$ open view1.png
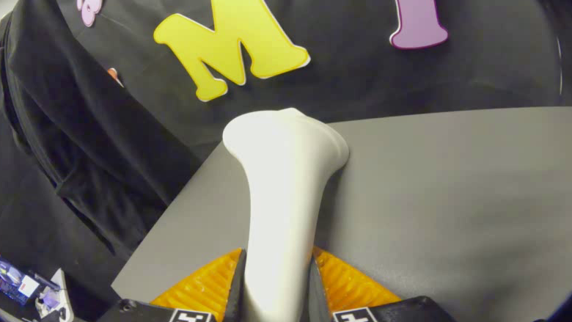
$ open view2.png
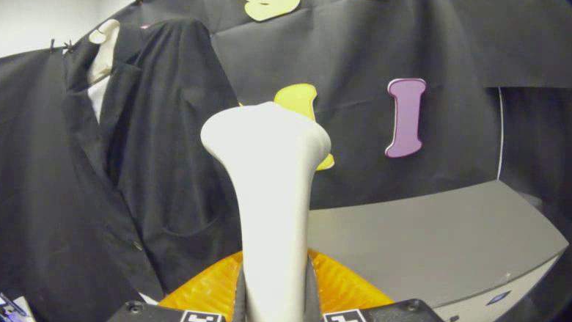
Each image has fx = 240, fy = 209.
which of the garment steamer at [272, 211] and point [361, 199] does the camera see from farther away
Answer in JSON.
{"value": "point [361, 199]"}
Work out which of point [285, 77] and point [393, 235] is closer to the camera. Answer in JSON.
{"value": "point [393, 235]"}
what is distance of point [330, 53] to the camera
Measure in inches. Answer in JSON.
{"value_in": 26.0}
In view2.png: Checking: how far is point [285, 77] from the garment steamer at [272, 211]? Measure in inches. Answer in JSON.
{"value_in": 26.4}
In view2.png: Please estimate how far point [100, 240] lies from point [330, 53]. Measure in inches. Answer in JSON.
{"value_in": 34.2}
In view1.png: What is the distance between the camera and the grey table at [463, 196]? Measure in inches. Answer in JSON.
{"value_in": 4.6}
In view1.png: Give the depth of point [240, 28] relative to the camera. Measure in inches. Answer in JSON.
{"value_in": 19.0}
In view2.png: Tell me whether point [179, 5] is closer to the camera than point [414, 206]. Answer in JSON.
{"value": false}
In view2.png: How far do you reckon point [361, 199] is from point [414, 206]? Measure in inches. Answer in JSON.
{"value_in": 14.8}
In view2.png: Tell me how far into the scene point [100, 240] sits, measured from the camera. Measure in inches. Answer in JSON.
{"value_in": 15.2}
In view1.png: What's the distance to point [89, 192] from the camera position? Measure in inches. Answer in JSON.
{"value_in": 9.3}
